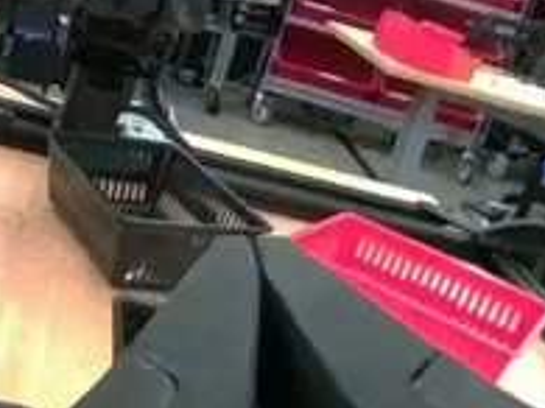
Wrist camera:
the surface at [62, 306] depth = 20.3 in
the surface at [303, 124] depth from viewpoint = 179.9 in
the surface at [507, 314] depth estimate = 24.1 in
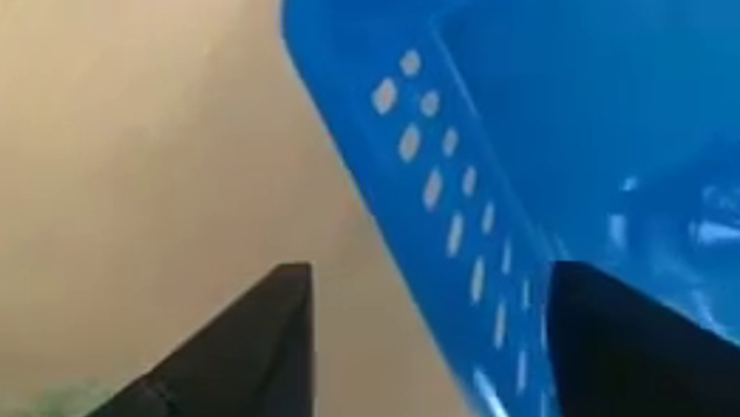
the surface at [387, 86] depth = 4.8 in
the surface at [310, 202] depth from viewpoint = 6.5 in
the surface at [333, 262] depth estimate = 6.6 in
